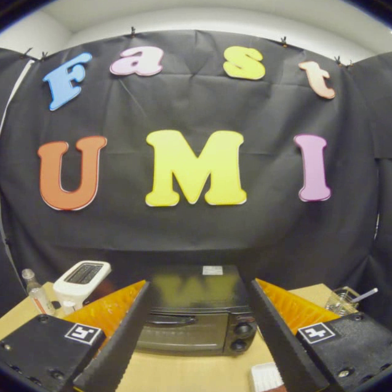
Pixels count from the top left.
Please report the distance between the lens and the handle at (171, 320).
0.274 meters.
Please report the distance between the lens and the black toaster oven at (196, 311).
0.288 meters.
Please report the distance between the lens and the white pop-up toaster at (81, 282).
0.411 meters.
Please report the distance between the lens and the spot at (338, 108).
0.652 meters.
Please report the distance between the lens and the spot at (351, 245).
0.677 meters.
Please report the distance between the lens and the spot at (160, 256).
0.645 meters.
